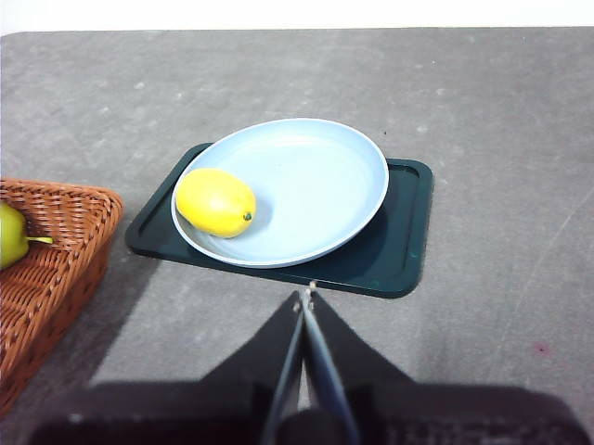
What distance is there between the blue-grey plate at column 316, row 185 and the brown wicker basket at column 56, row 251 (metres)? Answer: About 0.247 metres.
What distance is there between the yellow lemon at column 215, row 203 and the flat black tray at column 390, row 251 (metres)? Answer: About 0.148 metres.
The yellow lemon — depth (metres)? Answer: About 0.339 metres.
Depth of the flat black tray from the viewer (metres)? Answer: About 0.346 metres.
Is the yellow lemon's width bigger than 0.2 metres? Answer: No.
